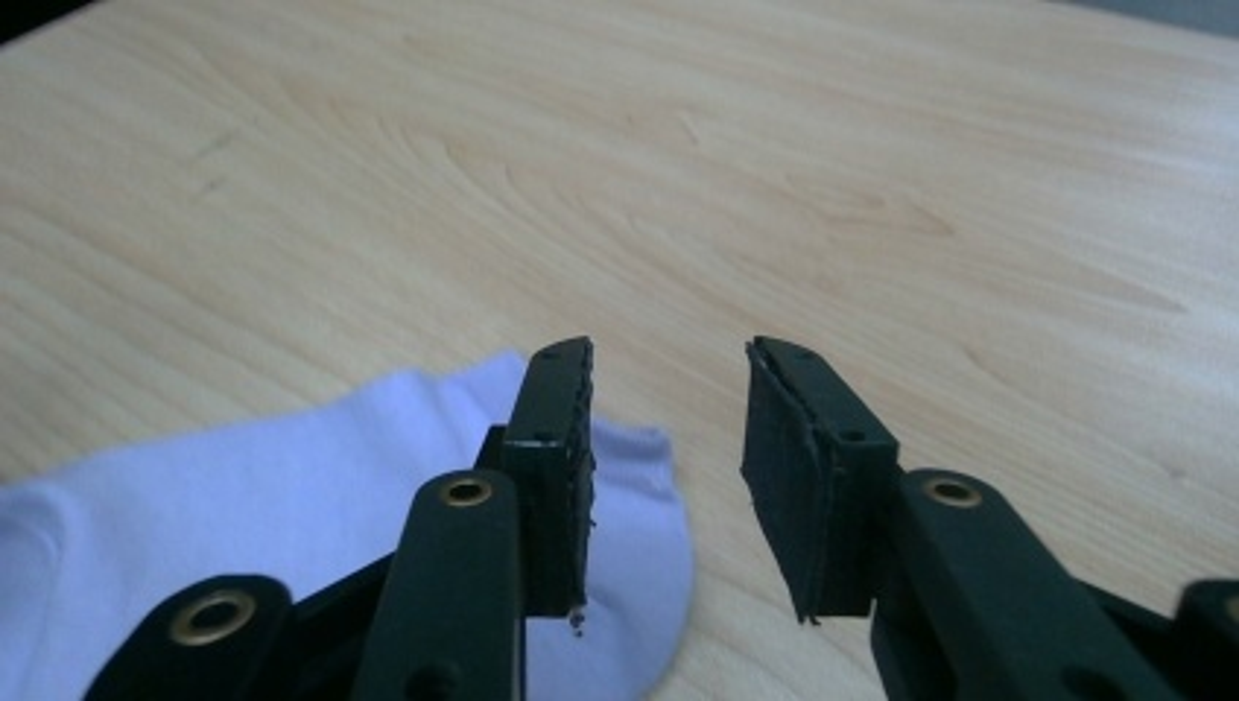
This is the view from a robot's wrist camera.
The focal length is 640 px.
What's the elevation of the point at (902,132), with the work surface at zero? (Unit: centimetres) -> 0.0
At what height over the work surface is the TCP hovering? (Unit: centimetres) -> 6.0
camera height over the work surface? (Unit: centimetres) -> 15.6
